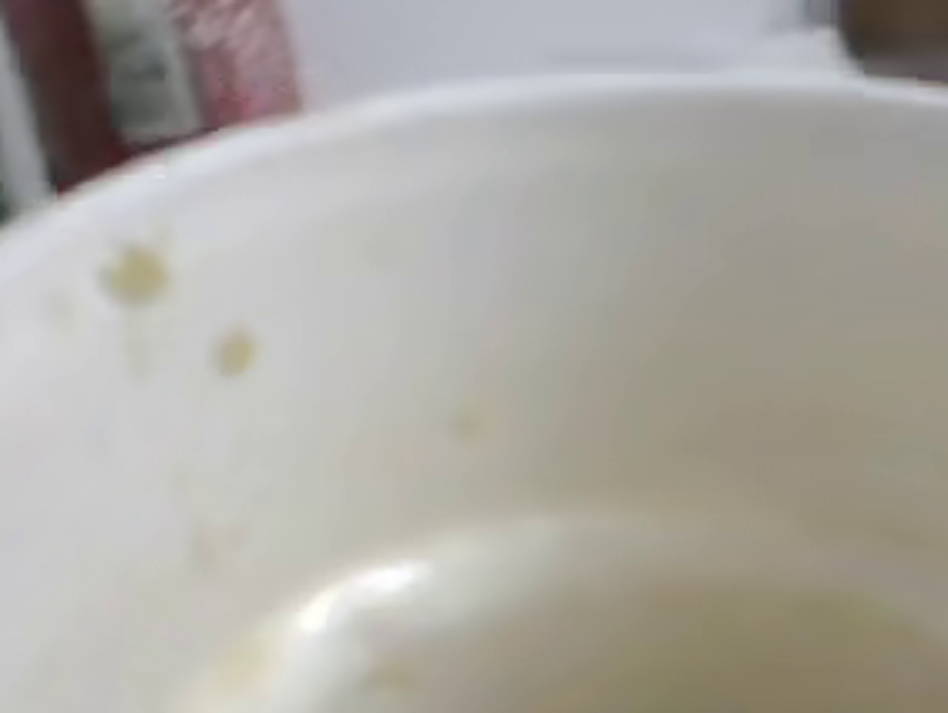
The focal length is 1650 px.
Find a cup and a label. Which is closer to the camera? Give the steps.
Cup: at (519, 465), depth ~ 9.6 cm
Label: at (146, 62), depth ~ 35.4 cm
Compare the depths: 9.6 < 35.4
Answer: cup
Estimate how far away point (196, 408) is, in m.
0.082
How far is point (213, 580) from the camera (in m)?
0.086
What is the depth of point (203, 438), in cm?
8.3
